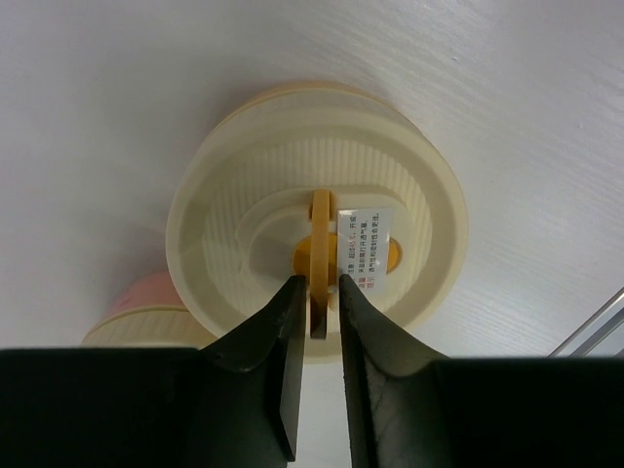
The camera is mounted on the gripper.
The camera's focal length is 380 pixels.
- is the camera less than 36cm away from the point at (504, 42)
Reply YES or NO.
- YES
- please estimate depth for the point at (401, 86)
- 17.6cm
- Can you tell how far the point at (301, 266) is from the camera?
- 14.3cm
- The point at (256, 276) is how far from the camera?
- 14.8cm
